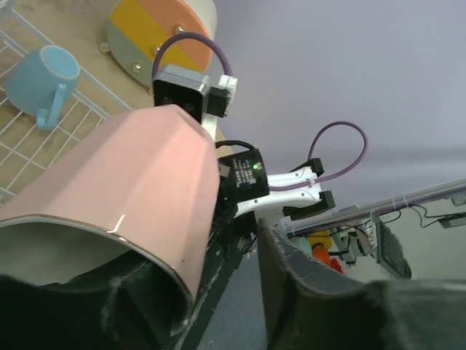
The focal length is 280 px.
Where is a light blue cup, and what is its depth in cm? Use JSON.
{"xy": [39, 84], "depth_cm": 42.0}
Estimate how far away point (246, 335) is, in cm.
76.8
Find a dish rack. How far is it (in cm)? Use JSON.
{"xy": [30, 149], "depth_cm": 48.9}
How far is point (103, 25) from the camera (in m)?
0.726
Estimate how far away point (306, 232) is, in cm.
114.6
